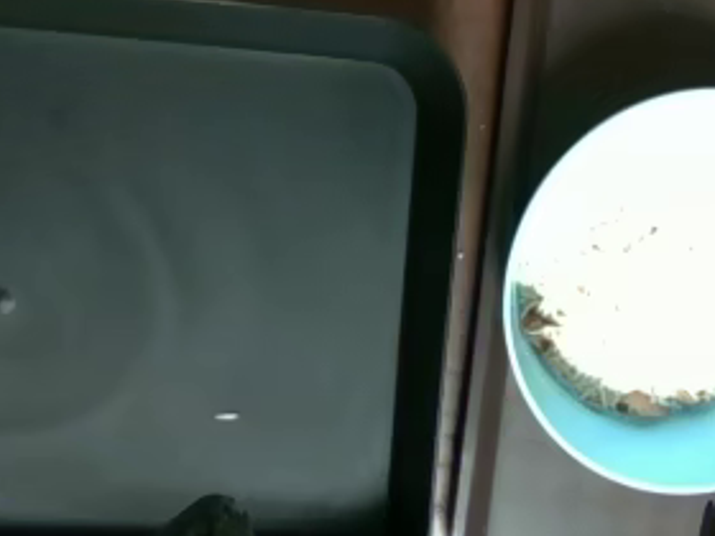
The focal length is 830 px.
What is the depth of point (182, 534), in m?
0.081
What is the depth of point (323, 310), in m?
0.270
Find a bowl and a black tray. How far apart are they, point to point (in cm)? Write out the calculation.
Bowl: pixel (711, 149), depth ≈ 26.0 cm
Black tray: pixel (52, 215), depth ≈ 25.2 cm
Difference across the image ≈ 20.4 cm
Depth difference = 26.0 − 25.2 = 0.8 cm
Total distance = √(difference across the image² + depth difference²) = √(20.4² + 0.8²) = 20.4 cm
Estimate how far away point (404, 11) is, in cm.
26.2
